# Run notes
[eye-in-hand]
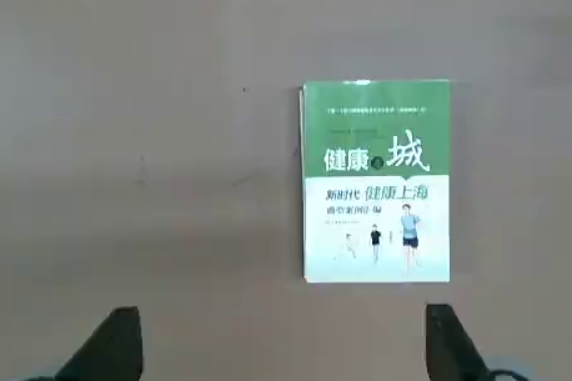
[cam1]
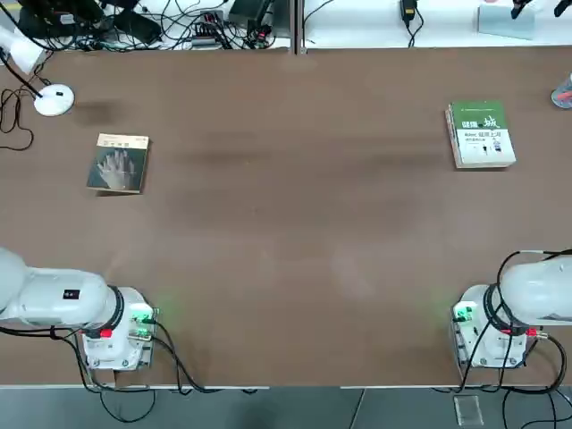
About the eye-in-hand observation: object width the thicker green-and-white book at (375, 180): 6.9 inches
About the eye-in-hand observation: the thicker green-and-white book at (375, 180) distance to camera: 22.7 inches
